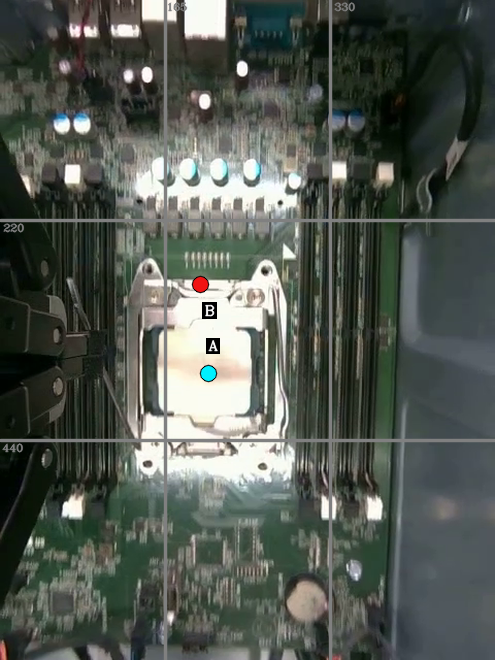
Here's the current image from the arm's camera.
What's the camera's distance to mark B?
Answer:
Roughly 19.3 cm from the viewpoint.
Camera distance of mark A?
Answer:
19.2 cm or so.
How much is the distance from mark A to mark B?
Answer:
Close to 4.2 cm.
